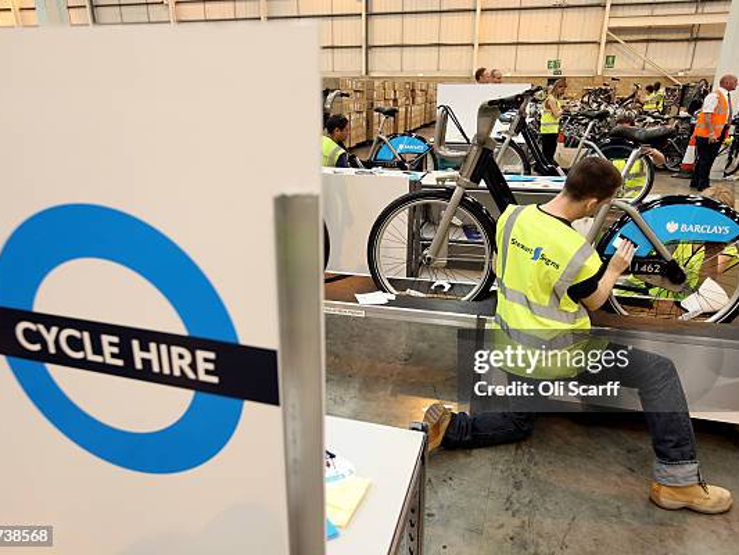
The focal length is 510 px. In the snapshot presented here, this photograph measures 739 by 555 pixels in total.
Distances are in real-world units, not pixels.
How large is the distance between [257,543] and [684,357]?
224 centimetres

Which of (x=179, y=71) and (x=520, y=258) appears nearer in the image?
(x=179, y=71)

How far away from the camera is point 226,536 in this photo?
0.58 meters

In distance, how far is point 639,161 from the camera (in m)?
4.38

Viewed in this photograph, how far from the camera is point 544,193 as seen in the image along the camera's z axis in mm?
3261

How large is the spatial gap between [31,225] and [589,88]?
17.6 meters

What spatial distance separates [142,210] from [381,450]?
0.95m

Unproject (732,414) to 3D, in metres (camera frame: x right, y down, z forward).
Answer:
(1.61, 0.61, 2.22)

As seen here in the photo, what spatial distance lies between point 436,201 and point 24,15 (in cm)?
2100

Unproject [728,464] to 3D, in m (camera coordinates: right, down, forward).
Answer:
(1.58, 0.82, 2.20)

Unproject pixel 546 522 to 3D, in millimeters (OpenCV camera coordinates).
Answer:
(679, 935, 1928)

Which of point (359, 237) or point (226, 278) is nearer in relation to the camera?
point (226, 278)

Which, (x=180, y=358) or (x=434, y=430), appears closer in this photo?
(x=180, y=358)

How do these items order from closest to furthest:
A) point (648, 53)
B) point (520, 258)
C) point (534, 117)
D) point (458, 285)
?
point (520, 258) < point (458, 285) < point (534, 117) < point (648, 53)

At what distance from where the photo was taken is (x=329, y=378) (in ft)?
9.50

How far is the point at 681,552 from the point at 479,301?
4.54 ft

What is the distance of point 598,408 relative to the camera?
243cm

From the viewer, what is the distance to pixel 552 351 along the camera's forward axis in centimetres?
208

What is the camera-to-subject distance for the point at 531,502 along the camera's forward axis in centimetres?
202

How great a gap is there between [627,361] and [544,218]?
70 centimetres

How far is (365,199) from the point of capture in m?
3.26

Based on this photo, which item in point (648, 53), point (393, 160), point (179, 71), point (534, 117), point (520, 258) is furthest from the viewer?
point (648, 53)

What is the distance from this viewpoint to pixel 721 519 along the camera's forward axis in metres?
1.91
